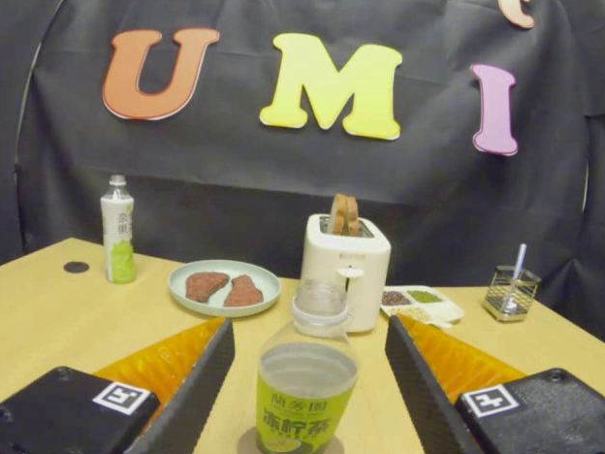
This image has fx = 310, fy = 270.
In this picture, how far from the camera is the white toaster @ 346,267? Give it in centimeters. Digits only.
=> 41.4
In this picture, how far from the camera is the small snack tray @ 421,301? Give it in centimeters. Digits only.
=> 54.9
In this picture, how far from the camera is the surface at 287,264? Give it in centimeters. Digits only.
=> 73.6
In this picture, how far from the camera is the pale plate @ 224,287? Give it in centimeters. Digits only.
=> 55.0
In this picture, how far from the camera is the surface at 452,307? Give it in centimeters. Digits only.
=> 51.8
